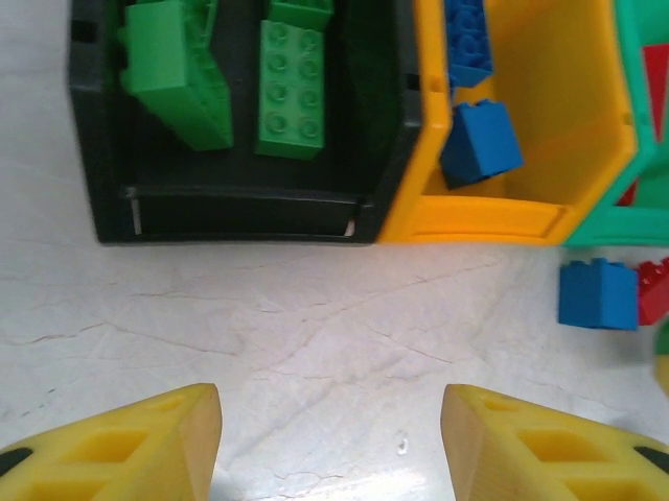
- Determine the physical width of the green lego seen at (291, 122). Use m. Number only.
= 0.032
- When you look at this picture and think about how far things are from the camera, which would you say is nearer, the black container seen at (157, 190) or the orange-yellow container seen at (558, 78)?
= black container
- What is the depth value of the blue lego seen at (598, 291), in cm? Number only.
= 25.1
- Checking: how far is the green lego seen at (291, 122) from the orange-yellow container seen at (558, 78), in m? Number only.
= 0.156
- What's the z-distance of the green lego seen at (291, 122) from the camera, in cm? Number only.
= 19.9
